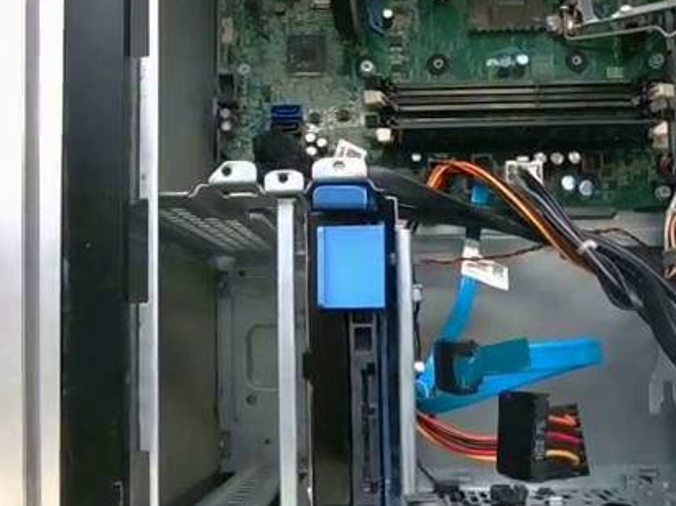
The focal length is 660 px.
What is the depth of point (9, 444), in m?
0.36
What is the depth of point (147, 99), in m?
0.20
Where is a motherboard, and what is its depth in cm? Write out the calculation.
Pixel: (403, 33)
Edges: (221, 54), (668, 54)
Span in the image = 668 − 221 = 447 px
Real span ≈ 24.3 cm
Depth = focal length × real span / span in the image = 660 × 24.3 / 447 = 35.9 cm
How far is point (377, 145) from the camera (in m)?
0.35
